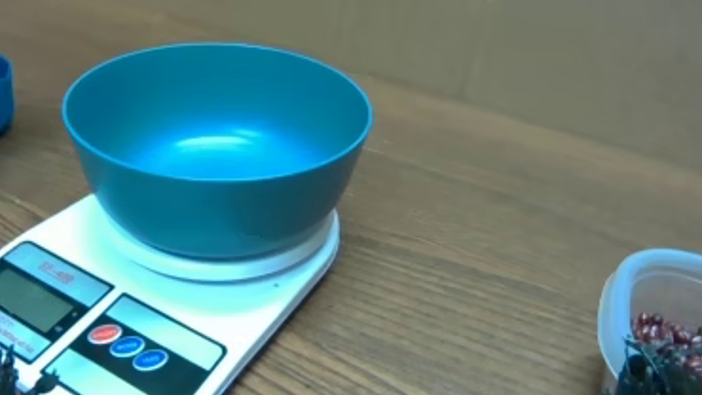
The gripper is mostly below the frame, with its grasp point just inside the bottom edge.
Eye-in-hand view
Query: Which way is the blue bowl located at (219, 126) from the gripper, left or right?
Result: left
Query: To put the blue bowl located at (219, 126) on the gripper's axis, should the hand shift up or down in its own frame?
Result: down
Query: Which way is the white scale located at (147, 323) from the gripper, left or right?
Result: left
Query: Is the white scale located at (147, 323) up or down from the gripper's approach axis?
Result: down
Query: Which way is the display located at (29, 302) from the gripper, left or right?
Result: left
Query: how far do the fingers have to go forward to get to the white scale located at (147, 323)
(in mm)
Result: 171 mm
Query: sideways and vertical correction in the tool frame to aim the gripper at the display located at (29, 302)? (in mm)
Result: 147 mm left, then 125 mm down
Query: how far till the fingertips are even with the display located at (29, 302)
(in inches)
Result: 7.1 in
